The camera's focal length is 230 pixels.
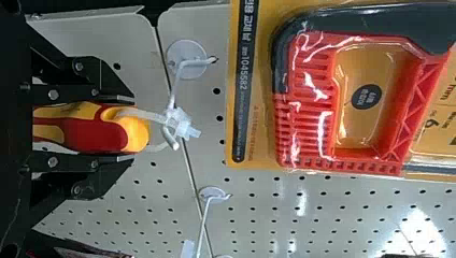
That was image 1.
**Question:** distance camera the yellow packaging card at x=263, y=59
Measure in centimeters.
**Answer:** 11.1 cm.

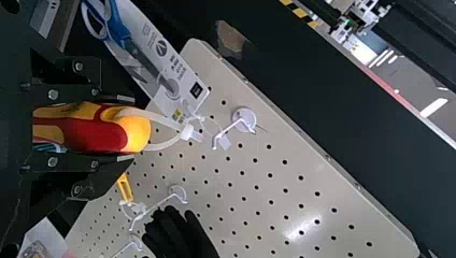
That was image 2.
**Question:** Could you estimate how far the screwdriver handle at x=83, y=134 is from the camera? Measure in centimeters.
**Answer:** 11.7 cm.

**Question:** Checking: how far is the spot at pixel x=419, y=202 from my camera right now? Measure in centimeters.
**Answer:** 28.3 cm.

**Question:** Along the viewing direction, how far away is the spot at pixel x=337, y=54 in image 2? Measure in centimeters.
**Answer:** 28.4 cm.

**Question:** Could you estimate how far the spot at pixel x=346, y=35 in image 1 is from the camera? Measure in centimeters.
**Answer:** 9.3 cm.

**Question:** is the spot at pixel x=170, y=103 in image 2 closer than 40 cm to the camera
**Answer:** Yes.

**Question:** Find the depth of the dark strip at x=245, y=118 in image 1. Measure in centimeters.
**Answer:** 13.1 cm.

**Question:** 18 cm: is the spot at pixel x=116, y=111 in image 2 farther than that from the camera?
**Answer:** No.

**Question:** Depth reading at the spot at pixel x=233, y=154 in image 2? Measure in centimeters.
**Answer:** 33.9 cm.

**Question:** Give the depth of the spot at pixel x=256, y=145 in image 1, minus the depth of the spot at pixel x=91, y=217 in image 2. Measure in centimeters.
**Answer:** -36.6 cm.

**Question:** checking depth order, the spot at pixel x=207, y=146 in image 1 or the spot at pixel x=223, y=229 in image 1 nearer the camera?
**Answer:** The spot at pixel x=207, y=146 in image 1.

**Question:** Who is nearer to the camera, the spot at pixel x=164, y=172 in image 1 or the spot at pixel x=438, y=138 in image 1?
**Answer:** The spot at pixel x=438, y=138 in image 1.

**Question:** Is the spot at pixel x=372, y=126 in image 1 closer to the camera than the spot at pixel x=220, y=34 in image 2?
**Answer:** Yes.

